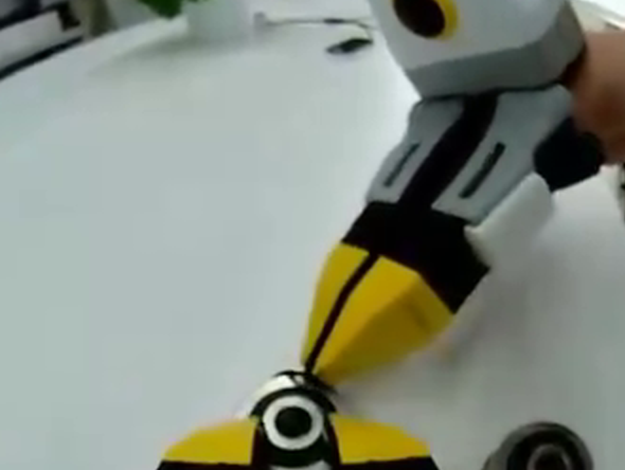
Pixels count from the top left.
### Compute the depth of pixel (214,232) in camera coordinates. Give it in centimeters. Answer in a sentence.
In camera coordinates, pixel (214,232) has a depth of 23.3 cm.

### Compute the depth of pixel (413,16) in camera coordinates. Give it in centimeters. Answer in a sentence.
In camera coordinates, pixel (413,16) has a depth of 13.6 cm.

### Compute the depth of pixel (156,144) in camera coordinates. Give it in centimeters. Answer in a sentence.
In camera coordinates, pixel (156,144) has a depth of 33.4 cm.

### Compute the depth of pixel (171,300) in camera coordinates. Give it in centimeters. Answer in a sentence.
In camera coordinates, pixel (171,300) has a depth of 19.1 cm.

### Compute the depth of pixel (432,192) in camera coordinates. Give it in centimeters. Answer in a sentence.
In camera coordinates, pixel (432,192) has a depth of 15.6 cm.

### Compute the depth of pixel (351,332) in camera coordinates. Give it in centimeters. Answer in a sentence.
In camera coordinates, pixel (351,332) has a depth of 12.5 cm.

